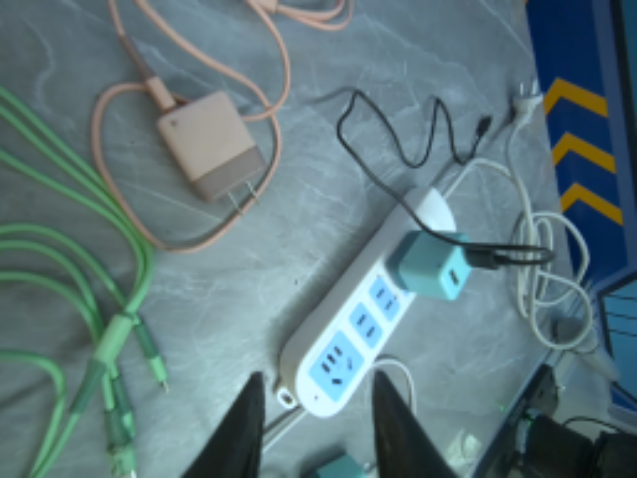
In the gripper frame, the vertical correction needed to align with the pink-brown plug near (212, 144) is six centimetres up.
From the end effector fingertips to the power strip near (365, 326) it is ten centimetres.
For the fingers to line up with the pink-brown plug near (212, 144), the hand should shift six centimetres left.
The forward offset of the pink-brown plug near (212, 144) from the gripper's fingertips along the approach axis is eight centimetres.
